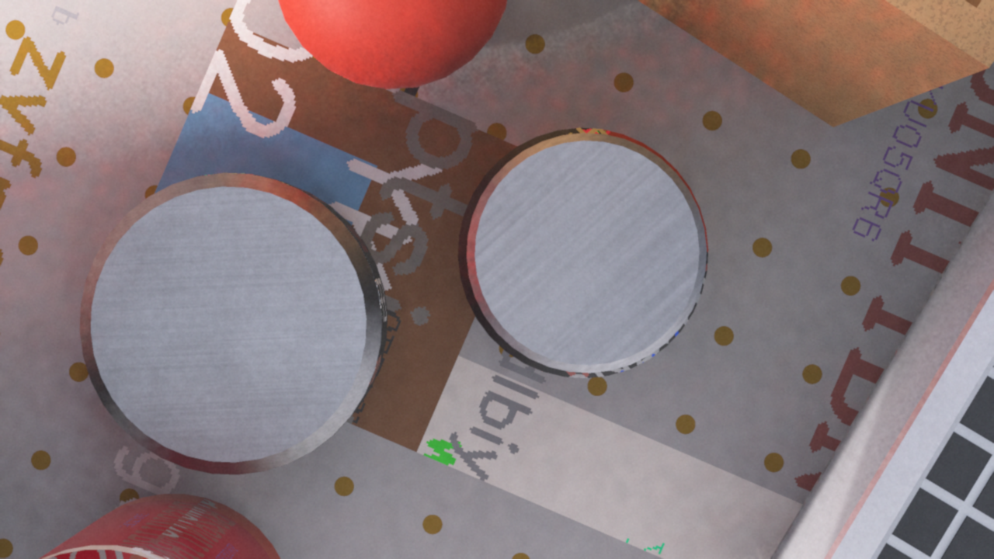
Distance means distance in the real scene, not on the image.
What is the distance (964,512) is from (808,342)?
0.067 m

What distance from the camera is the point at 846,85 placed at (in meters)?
0.468

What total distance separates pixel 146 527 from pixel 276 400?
2.16 inches

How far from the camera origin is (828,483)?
47.1 centimetres

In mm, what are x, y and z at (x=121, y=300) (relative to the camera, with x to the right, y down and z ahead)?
(-105, 6, 501)

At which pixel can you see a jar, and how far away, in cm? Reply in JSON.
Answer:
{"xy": [582, 252], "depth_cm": 43.3}

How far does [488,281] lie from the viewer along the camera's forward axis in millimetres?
433

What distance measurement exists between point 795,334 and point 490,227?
0.460 feet

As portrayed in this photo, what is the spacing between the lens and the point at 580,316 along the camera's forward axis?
433 mm

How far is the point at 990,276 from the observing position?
340 millimetres

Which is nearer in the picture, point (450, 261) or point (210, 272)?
point (210, 272)

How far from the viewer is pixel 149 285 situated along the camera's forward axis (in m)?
0.501

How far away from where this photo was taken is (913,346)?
45.7 cm

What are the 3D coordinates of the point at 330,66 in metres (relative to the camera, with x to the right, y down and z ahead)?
(-0.046, -0.059, 0.498)

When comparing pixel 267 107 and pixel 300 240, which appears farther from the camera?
pixel 267 107

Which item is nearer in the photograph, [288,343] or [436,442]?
[288,343]

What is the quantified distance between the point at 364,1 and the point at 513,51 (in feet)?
0.236

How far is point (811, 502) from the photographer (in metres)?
0.495
